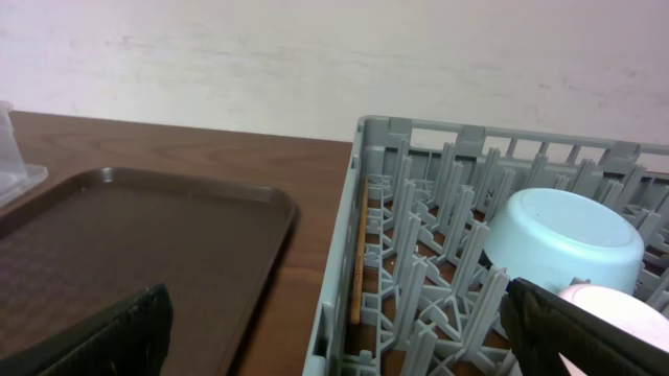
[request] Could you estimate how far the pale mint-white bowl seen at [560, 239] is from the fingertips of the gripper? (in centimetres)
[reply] approx 23.2 cm
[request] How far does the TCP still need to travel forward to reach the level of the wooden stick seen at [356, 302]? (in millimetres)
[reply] Roughly 143 mm.
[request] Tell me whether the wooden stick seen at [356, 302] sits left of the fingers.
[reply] no
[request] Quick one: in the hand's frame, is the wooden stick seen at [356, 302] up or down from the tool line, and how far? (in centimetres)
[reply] Down by 13.2 cm.
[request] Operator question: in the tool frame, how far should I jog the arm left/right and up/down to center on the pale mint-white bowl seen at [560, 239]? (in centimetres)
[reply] Right by 17.0 cm and down by 6.9 cm.
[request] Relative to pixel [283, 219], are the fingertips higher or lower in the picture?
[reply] Lower.
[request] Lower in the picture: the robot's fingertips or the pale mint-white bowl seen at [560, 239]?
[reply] The robot's fingertips.
